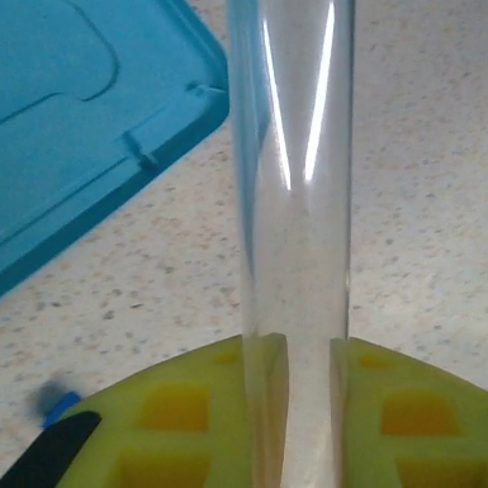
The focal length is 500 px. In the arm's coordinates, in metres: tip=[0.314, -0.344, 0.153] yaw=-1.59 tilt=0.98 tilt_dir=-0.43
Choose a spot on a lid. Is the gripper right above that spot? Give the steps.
Lid: at (52, 72)
Going straight down, the gripper lands at: (130, 375)
Gap right in the picture ≈ -0.052 m
Gap up in the picture ≈ 0.125 m
Picture right, in the arm's axes = (cos(yaw), sin(yaw)) = (cos(-1.59), sin(-1.59)) = (-0.019, -1.000)
Picture up, in the arm's axes = (-sin(yaw), cos(yaw)) = (1.000, -0.019)
Move = gap right × picture right + gap up × picture up = -0.052 × (-0.019, -1.000) + 0.125 × (1.000, -0.019) = (0.126, 0.050) m
Goal = tip + move = (0.314, -0.344) + (0.126, 0.050) = (0.440, -0.294) m
Distance to move = √(0.126² + 0.050²) = 0.136 m
Lined up (within 0.02 m)? 0.136 ≥ 0.02, so no
